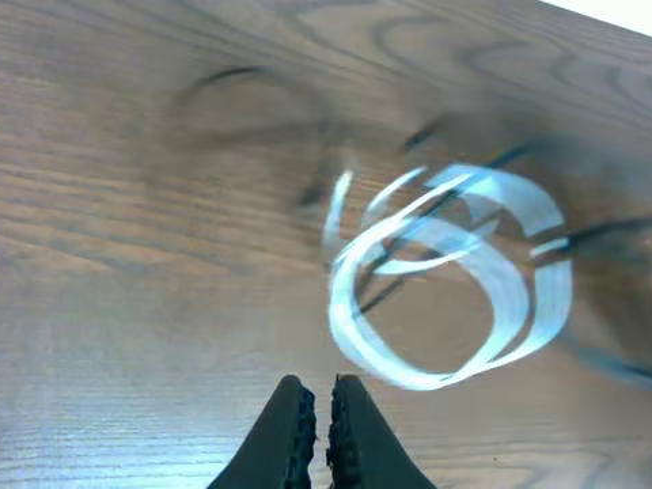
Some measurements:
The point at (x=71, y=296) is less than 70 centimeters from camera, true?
Yes

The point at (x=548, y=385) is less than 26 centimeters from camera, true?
No

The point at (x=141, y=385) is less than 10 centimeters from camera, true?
No

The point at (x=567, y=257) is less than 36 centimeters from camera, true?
No

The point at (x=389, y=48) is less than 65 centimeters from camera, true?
Yes

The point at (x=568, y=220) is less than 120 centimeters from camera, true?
Yes

